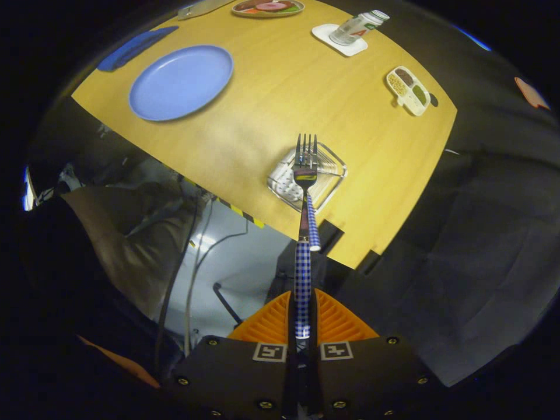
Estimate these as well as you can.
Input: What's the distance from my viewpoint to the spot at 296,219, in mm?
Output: 347 millimeters.
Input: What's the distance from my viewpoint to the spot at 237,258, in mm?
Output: 1001 millimeters.
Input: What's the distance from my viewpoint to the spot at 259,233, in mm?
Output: 984 millimeters.
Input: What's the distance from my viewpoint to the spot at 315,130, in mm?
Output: 309 millimeters.
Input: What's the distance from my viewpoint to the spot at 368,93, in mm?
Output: 293 millimeters.
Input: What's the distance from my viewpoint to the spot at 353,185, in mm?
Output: 347 millimeters.
